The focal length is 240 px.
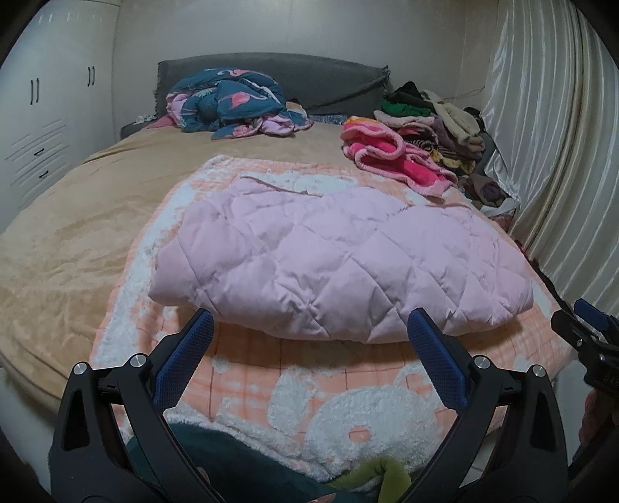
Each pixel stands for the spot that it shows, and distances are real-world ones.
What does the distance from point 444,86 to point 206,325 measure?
112.44 inches

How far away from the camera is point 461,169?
1610 mm

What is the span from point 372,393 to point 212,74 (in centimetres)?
180.8

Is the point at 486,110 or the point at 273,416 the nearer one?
the point at 273,416

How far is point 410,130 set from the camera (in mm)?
1539

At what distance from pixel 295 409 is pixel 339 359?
0.083m

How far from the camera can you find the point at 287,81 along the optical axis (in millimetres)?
1698

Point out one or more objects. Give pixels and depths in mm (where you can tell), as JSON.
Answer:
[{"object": "pink quilted coat", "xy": [339, 259], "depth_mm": 248}, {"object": "crumpled pink fleece garment", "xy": [395, 159], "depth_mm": 838}, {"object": "teal flamingo-print quilt", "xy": [232, 101], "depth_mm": 1061}, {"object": "grey headboard", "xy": [329, 77], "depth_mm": 1709}, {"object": "orange-and-white fleece blanket", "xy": [247, 371], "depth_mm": 238}, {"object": "bed", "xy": [70, 239]}]

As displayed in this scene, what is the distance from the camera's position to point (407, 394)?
0.761 feet

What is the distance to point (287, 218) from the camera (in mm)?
300

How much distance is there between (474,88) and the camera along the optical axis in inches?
59.24

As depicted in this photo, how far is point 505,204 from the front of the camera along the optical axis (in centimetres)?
123.6

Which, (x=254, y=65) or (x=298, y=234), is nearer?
(x=298, y=234)

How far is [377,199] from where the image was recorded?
38.0 centimetres

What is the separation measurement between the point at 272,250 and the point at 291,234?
31 millimetres

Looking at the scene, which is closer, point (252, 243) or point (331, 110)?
point (252, 243)

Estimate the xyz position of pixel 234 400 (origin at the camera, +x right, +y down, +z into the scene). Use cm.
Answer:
(-8.1, 16.7, 21.0)

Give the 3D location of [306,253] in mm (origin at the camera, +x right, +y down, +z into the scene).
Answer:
(-3, 7, 250)
